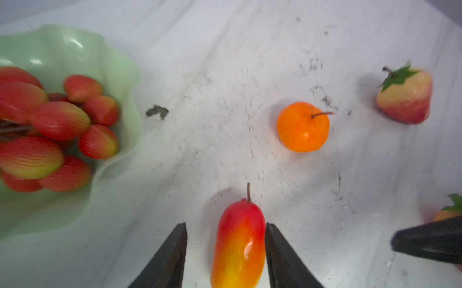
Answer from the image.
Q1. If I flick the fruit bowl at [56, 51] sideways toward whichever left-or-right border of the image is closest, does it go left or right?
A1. left

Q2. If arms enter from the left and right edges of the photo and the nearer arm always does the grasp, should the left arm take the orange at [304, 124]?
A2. no

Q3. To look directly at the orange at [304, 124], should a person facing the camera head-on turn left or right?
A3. left

